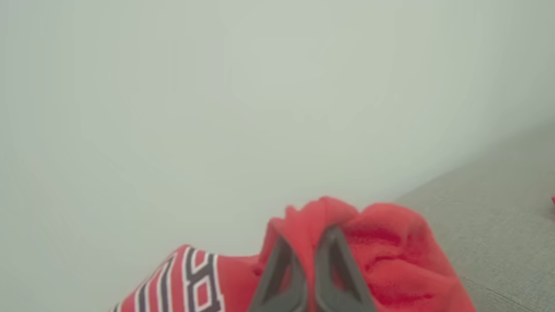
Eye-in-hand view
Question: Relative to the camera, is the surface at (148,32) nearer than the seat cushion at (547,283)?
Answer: No.

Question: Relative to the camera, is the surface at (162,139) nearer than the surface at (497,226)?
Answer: No.

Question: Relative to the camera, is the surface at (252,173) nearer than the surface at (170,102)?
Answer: No.

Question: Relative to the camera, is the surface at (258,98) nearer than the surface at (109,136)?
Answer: No.

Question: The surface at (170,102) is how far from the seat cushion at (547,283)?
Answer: 19.2 inches.

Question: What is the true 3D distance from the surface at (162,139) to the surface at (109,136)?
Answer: 2.6 inches.

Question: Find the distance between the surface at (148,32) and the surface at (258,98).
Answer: 6.7 inches.

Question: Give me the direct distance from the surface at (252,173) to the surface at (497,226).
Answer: 14.0 inches.

